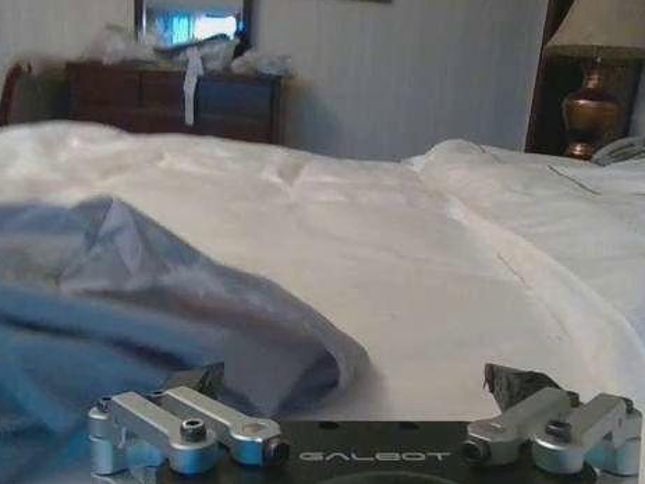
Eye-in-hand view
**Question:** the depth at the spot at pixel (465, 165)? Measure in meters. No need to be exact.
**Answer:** 1.05 m

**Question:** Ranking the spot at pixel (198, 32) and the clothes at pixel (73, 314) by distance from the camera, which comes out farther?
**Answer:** the spot at pixel (198, 32)

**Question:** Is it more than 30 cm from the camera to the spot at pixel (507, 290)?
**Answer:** yes

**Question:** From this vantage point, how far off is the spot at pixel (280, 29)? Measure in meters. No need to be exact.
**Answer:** 3.38 m

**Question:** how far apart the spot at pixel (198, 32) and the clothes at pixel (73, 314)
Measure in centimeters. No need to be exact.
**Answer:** 347 cm

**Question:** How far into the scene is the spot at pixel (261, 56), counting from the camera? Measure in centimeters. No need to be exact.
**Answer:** 303 cm

